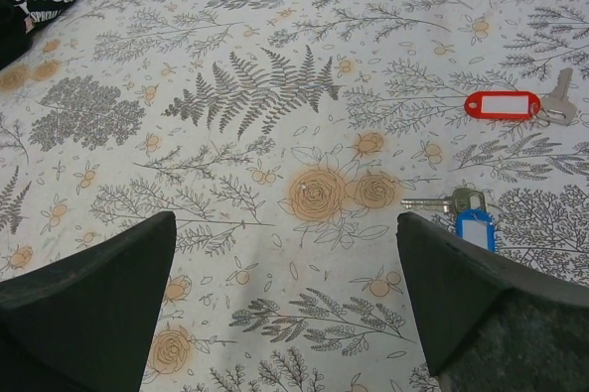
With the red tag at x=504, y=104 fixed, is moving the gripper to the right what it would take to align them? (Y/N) Y
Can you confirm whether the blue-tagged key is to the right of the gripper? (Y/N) Y
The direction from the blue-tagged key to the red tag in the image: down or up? Up
